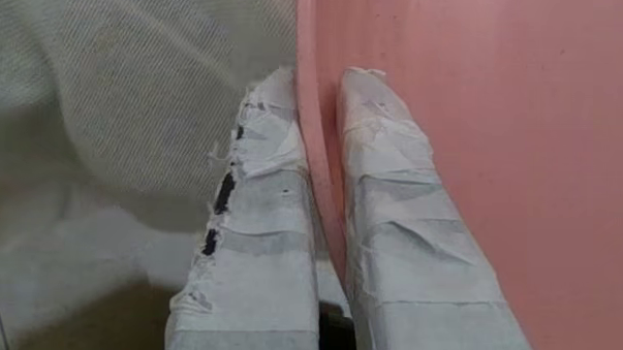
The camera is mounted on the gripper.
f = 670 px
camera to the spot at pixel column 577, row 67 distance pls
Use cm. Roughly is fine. 17 centimetres
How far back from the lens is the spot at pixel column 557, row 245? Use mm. 174 millimetres
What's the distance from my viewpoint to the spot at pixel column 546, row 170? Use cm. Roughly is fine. 17 centimetres
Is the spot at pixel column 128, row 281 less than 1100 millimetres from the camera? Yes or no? Yes
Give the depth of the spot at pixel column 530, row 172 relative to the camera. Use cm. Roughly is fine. 17 centimetres
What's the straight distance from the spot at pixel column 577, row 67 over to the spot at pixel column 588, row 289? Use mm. 55 millimetres
